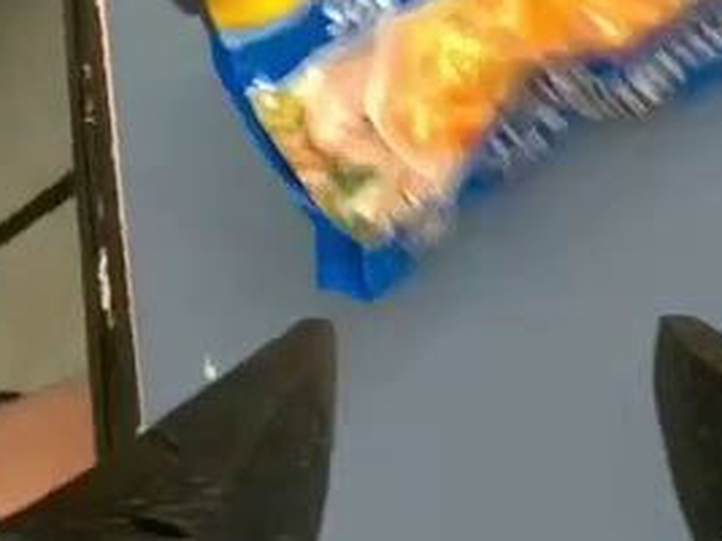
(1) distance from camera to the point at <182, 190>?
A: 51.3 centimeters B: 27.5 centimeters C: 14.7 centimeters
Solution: B
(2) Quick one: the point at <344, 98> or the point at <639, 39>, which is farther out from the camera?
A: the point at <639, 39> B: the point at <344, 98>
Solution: B
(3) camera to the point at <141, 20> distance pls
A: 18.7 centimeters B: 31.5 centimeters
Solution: B
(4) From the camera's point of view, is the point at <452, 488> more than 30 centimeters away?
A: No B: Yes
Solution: A
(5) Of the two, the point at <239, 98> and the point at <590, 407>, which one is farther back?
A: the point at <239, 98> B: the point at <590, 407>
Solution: A
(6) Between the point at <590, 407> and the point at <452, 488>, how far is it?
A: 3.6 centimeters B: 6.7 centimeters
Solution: A
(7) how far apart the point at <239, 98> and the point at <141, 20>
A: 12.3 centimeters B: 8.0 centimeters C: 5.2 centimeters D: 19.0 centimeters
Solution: A
